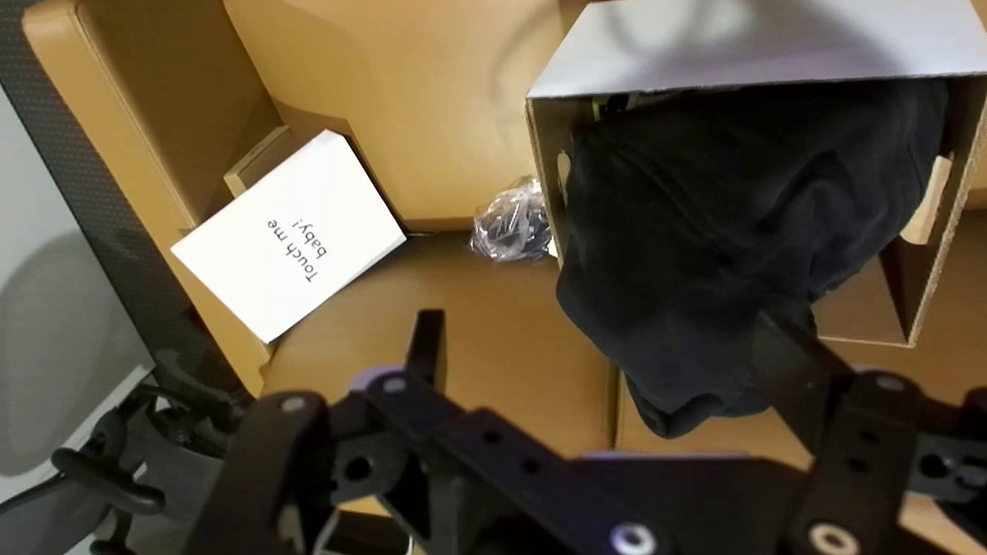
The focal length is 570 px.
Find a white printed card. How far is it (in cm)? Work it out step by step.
Location: (306, 230)
Edges: (218, 297), (370, 181)
Apparent size = √((370 - 218)² + (297 - 181)²) = 191 px
Real size ≈ 30.1 cm
Distance from the camera = focal length · real size / apparent size = 570 · 30.1 / 191 = 89.8 cm
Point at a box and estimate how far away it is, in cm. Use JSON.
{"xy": [642, 45], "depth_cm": 59.9}
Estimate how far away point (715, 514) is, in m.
0.08
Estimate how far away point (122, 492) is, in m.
1.29
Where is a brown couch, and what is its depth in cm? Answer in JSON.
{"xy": [183, 74], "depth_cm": 80.4}
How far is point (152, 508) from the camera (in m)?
1.31
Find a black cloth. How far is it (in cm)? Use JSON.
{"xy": [745, 190], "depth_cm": 49.3}
